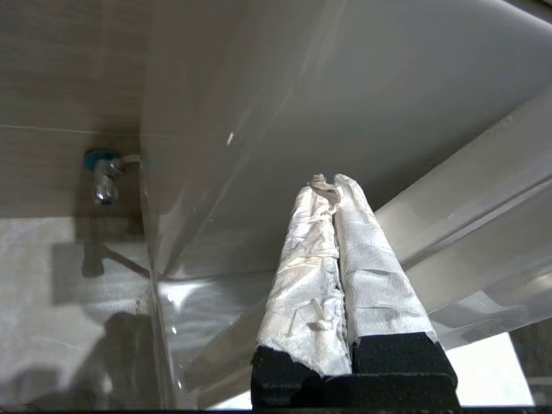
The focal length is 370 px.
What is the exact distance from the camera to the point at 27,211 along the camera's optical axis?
0.643 m

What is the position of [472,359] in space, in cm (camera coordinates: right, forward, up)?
(21.4, 38.9, -16.5)

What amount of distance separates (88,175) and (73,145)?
3.05 inches

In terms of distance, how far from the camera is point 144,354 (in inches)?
25.05

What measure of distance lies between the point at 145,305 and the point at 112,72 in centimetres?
41.7

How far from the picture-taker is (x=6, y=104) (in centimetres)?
42.5

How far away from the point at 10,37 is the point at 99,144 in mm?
175

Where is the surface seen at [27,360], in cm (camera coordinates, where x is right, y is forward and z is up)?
(-37.9, 58.0, -23.6)

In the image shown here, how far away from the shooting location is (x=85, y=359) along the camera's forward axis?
0.603 m

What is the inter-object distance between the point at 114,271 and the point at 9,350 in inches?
7.27

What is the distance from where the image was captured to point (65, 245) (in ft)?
2.186

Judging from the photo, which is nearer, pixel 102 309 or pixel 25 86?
pixel 25 86

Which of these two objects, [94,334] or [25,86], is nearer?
[25,86]

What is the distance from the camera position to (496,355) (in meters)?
0.402

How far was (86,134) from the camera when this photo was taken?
0.495m

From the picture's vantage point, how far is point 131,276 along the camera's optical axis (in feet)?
2.248

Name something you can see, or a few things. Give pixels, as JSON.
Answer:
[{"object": "glossy white lid", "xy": [529, 167]}, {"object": "water valve", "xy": [104, 178]}]

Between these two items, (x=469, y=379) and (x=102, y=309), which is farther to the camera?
(x=102, y=309)
